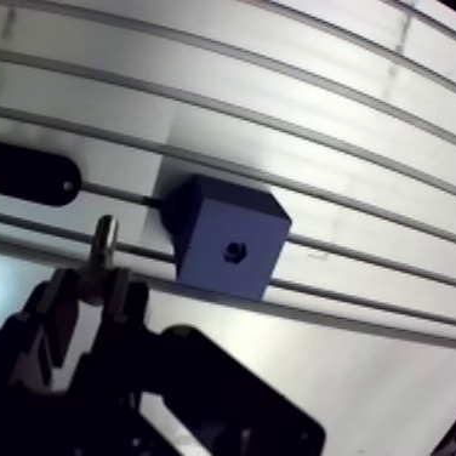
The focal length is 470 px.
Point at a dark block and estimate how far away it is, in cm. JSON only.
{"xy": [226, 218], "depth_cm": 35.5}
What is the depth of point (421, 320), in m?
0.496
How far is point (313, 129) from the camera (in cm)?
40.0
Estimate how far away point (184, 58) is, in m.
0.371
